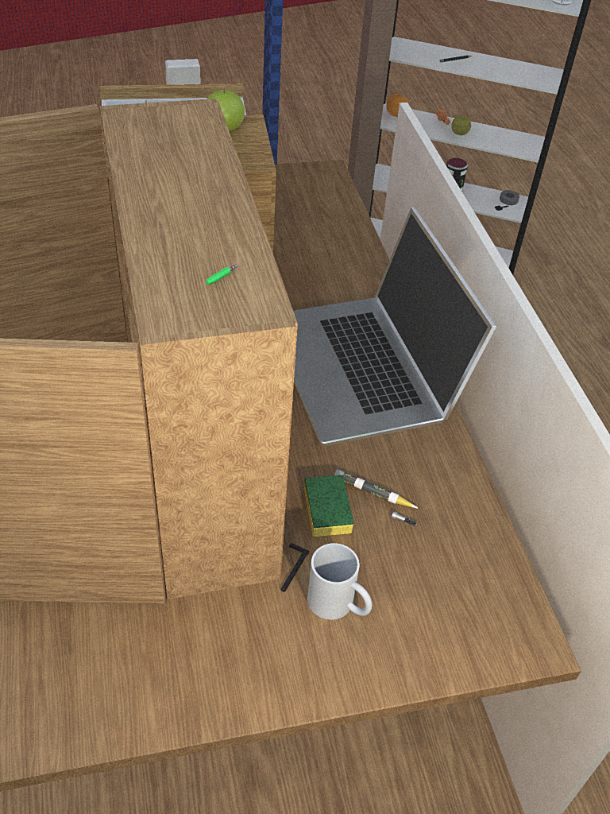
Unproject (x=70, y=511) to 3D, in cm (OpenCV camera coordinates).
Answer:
(-30.3, 13.5, 113.3)

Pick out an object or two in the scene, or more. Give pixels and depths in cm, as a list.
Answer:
- laptop [391,346]: 170.5 cm
- mug [335,594]: 124.9 cm

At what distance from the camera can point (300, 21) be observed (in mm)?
4638

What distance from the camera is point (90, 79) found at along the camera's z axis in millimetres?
4065

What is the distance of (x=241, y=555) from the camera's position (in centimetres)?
127.0

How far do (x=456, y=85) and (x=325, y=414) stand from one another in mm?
3160

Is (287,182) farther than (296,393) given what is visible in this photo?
Yes

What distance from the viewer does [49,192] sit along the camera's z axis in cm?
134.5

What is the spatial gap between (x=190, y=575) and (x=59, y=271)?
0.555 metres

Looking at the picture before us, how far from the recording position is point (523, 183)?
3653 millimetres

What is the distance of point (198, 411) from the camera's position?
103.3 centimetres

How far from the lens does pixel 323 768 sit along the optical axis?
6.349 feet

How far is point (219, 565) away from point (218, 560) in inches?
0.50

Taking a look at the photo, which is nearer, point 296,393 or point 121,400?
point 121,400

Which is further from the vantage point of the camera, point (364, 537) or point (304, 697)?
point (364, 537)

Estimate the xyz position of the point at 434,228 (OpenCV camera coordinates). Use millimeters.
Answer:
(295, -407, 2003)

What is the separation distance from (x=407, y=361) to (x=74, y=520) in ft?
2.510

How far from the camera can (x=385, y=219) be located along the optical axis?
2.348 meters
